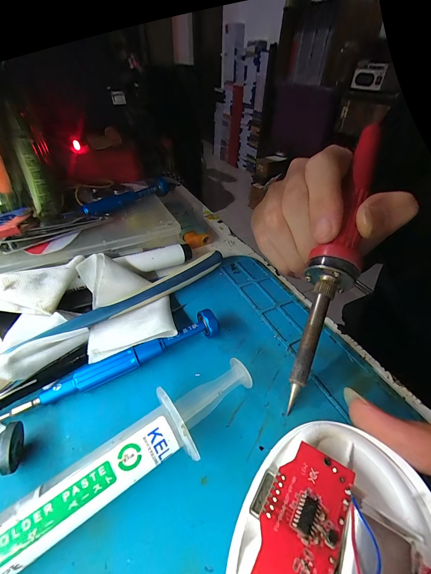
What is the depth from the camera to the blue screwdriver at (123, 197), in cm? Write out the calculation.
Edge pixels: (83, 213), (170, 182)
Real size across the line of sight ≈ 7.7 cm
Apparent size = √((170 − 83)² + (213 − 182)²) = 92 px
Focal length ≈ 260 px
Depth = focal length × real size ÷ apparent size = 260 × 7.7 ÷ 92 = 21.8 cm
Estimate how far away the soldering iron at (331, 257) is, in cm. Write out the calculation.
Edge pixels: (378, 124), (286, 413)
Real size across the line of sight ≈ 17.1 cm
Apparent size = √((378 − 286)² + (413 − 124)²) = 303 px
Depth = focal length × real size ÷ apparent size = 260 × 17.1 ÷ 303 = 14.7 cm
